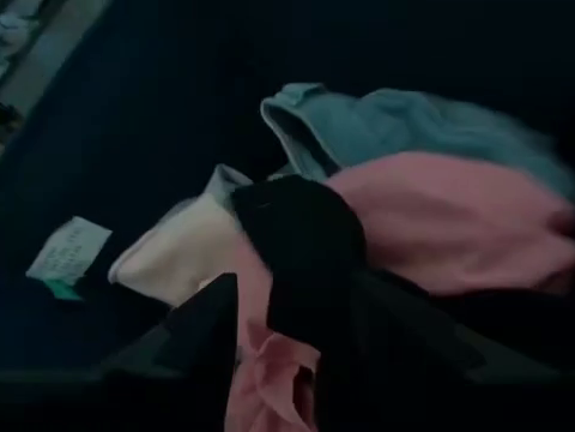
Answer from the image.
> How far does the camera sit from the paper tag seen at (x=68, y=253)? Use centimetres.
The depth is 25.1 cm.
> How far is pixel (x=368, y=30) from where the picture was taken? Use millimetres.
Pixel (x=368, y=30) sits about 243 mm away.
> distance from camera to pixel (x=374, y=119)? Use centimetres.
I'd estimate 22.5 cm.
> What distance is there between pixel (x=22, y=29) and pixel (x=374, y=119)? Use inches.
Around 91.9 in.
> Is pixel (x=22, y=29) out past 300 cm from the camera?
nope
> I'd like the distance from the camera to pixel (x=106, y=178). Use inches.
Depth: 10.0 in.
